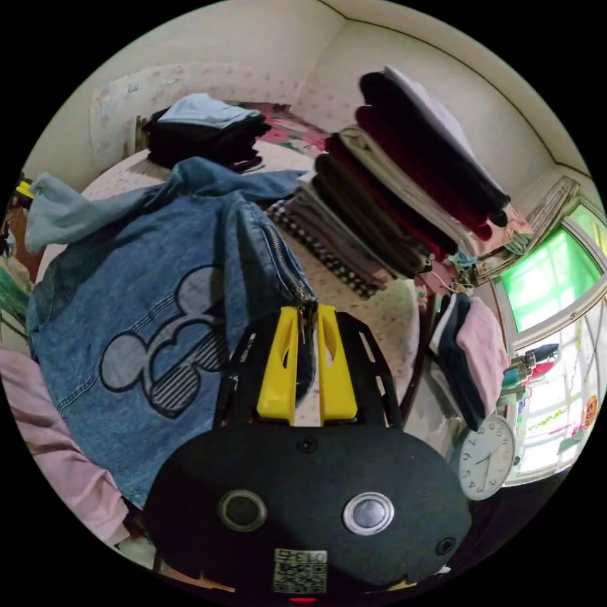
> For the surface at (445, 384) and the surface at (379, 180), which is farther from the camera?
The surface at (445, 384).
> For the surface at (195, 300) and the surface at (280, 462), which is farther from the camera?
The surface at (195, 300).
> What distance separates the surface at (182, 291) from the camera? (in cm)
27.7 centimeters.
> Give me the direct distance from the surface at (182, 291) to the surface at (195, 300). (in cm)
3.2 centimeters.
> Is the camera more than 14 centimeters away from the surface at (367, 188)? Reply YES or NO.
YES.
